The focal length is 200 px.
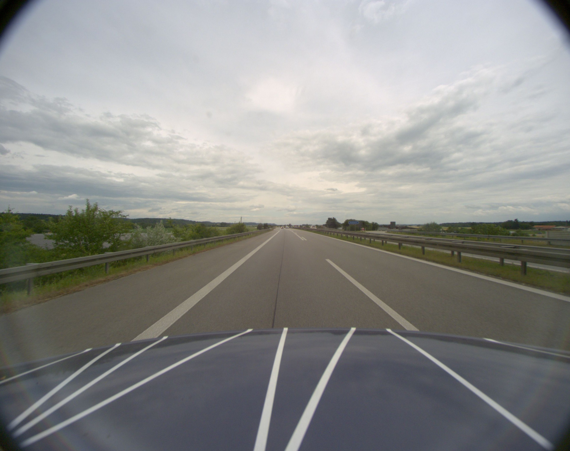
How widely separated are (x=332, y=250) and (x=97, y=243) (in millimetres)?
13113

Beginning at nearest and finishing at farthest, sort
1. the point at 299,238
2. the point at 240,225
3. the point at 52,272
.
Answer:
the point at 52,272
the point at 299,238
the point at 240,225

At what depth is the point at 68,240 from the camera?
9.70 m

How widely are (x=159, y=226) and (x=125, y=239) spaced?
324cm

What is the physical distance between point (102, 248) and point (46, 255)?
280 centimetres

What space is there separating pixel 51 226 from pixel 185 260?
633 cm

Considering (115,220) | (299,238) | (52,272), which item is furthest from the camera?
(299,238)

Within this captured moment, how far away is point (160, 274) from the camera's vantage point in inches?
284

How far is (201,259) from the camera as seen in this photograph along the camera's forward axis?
10.3 meters

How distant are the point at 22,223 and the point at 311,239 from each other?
21190mm

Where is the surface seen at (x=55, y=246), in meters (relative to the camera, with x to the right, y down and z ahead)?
(-11.20, 0.89, 9.72)

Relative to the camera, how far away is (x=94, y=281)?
638cm

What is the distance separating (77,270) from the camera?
18.2 ft

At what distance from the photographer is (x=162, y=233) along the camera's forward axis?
15.5 meters

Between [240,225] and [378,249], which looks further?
[240,225]

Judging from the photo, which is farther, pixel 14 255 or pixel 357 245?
pixel 357 245

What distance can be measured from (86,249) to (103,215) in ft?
6.42

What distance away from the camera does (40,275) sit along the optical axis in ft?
15.7

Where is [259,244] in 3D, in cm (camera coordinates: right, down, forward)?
(-232, 149, 1759)

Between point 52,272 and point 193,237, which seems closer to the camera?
point 52,272

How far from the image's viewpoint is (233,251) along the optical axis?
13118mm

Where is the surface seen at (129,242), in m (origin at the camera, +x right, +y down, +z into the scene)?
(-9.06, 0.83, 11.58)

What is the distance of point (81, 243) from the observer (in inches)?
409
